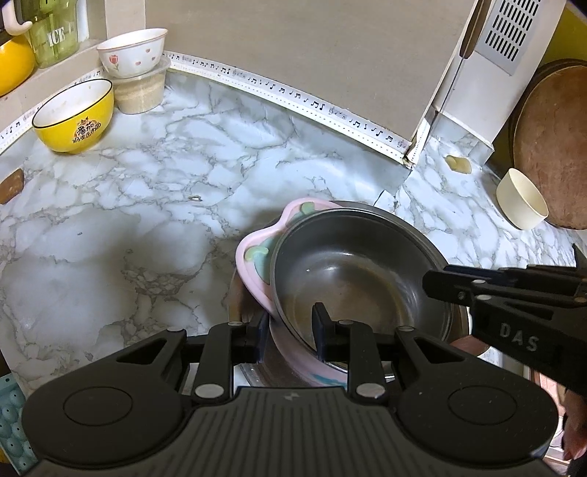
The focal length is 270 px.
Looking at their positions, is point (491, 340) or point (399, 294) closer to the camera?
point (491, 340)

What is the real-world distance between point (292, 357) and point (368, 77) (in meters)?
0.279

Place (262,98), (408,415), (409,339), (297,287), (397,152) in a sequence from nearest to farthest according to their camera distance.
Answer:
1. (408,415)
2. (409,339)
3. (297,287)
4. (397,152)
5. (262,98)

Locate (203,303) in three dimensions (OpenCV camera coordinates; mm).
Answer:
(-73, 50, 220)

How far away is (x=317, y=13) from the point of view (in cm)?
21.7

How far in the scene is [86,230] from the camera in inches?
9.20

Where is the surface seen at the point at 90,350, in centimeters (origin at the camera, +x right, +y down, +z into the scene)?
(-17.0, 9.1, 17.4)

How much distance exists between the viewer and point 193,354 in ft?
0.291

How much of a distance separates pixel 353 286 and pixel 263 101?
0.874 ft

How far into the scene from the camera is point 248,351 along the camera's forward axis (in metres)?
0.097

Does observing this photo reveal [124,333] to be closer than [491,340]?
No

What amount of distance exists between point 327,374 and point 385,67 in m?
0.282

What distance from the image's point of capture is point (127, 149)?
307mm

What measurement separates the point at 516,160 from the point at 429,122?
0.696 ft

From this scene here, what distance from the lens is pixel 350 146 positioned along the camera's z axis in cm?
31.0

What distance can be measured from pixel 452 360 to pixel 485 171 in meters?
0.534

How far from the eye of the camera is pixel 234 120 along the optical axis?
36.7cm

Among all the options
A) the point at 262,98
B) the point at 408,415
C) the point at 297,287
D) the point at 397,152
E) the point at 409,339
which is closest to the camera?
the point at 408,415

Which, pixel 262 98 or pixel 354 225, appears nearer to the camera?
pixel 354 225

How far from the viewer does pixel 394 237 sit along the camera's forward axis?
0.636 feet

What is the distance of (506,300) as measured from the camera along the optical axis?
0.097 metres

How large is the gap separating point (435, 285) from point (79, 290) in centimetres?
29.2

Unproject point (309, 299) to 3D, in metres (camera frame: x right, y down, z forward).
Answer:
(0.013, 0.037, 0.184)
